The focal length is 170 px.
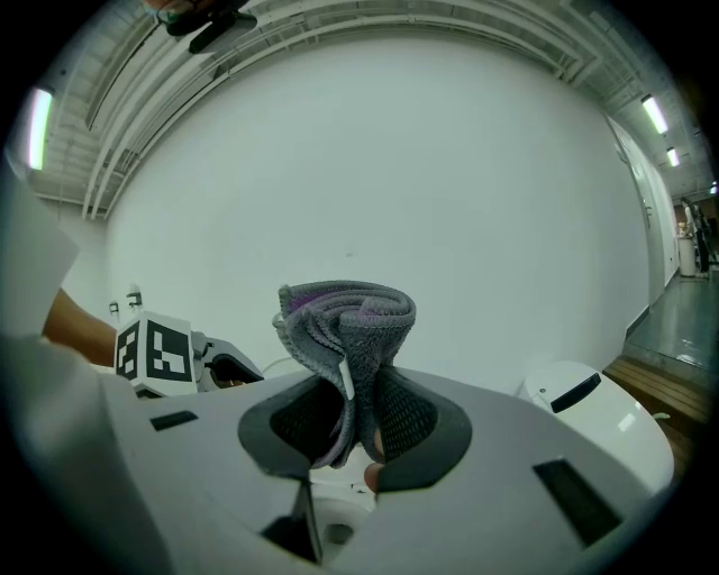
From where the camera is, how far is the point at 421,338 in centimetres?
51.6

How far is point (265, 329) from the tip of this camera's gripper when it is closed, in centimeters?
59.2

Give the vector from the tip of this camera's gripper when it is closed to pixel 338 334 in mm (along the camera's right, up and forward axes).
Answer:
(-5, 24, -14)

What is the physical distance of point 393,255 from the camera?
0.517 m

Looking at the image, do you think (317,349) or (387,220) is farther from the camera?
(387,220)

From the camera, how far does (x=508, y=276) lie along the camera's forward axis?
475mm

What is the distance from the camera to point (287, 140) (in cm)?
54.4

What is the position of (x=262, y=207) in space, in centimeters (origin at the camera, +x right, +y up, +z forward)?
(-37.2, 28.8, 55.8)

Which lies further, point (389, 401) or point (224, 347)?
point (224, 347)

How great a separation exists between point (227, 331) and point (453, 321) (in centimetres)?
86.9

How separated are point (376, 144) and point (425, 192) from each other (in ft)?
0.834

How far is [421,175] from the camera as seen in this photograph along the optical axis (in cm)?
49.7

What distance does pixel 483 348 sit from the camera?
0.492 m

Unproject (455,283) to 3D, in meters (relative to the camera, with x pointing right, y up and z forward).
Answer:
(0.302, -0.001, 0.498)

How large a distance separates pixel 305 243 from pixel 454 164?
1.952 feet

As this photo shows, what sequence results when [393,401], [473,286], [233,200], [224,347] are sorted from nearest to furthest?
1. [393,401]
2. [224,347]
3. [473,286]
4. [233,200]

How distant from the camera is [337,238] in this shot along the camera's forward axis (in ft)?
1.750

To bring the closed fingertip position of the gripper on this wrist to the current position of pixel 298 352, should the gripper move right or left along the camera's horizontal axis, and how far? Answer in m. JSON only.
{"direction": "left", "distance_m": 0.026}

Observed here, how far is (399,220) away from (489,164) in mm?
439

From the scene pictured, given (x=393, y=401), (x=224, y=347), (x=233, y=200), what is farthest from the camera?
(x=233, y=200)

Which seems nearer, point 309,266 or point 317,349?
point 317,349

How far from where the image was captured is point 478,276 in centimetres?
48.9

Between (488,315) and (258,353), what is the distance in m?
0.850

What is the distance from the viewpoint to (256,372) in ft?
0.731

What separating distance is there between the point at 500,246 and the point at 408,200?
35.4cm

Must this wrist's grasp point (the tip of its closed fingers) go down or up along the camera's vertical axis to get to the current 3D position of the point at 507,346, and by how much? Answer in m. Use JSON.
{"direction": "down", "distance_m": 0.177}

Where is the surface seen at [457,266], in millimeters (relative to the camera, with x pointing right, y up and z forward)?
(309, 53, 496)
